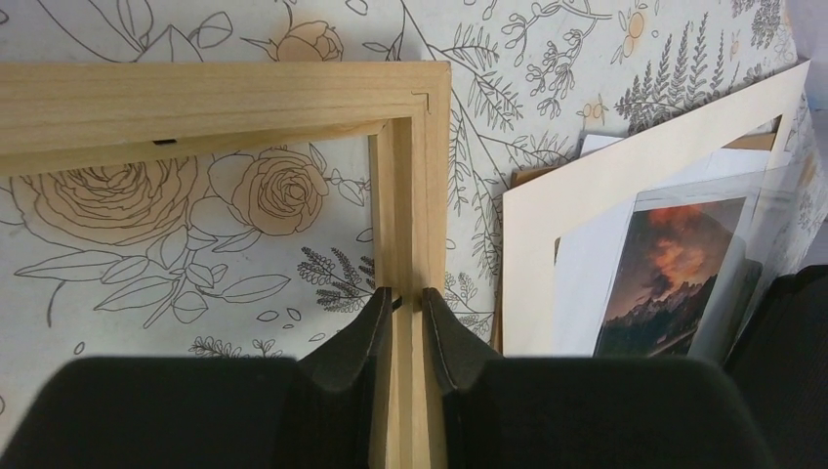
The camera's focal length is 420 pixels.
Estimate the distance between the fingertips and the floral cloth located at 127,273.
8.4 centimeters
